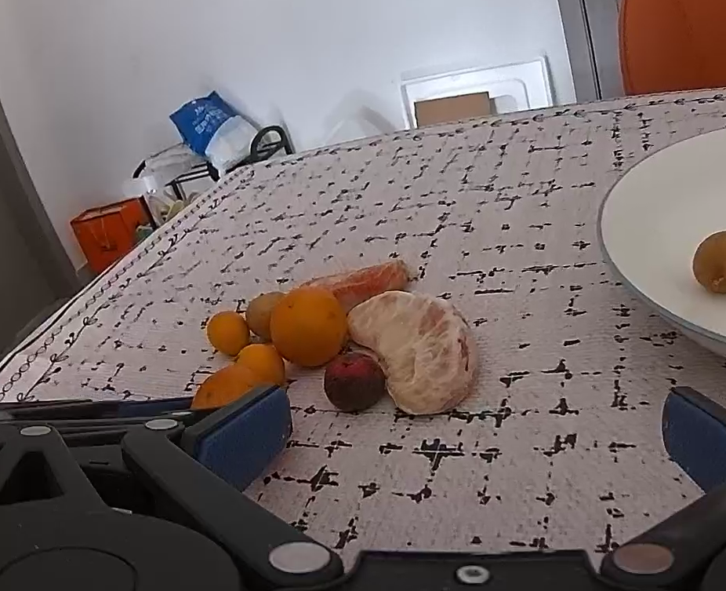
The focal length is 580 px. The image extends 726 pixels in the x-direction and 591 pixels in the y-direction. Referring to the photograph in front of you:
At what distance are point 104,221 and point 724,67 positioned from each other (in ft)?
7.864

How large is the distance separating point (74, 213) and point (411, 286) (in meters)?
2.801

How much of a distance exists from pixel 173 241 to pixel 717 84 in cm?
64.3

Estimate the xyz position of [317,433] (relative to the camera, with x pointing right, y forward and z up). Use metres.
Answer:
(-0.021, 0.244, -0.058)

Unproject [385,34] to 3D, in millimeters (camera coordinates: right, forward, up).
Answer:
(48, 1697, 807)

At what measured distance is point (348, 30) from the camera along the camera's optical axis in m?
1.732

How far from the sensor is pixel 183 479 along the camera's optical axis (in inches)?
3.05

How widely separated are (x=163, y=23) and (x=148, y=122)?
0.420 metres

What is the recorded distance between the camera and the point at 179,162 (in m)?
2.073

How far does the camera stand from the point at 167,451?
8.6 cm

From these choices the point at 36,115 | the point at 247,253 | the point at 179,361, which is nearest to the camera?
the point at 179,361

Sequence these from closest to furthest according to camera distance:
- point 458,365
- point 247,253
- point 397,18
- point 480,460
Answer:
point 480,460
point 458,365
point 247,253
point 397,18

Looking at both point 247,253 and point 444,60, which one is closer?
point 247,253

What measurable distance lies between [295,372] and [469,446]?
107mm

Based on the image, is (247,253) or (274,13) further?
(274,13)

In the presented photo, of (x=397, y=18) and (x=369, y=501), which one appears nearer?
(x=369, y=501)

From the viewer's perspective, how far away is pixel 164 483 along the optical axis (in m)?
0.076

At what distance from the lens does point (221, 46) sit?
1.918 m

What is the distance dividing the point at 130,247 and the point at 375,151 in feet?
6.948

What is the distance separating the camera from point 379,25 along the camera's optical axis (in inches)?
66.49

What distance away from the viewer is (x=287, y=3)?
174.9 cm

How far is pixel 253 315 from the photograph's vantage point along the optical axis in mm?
312

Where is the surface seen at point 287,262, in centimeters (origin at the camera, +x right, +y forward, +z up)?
(-5.0, 38.1, 2.1)
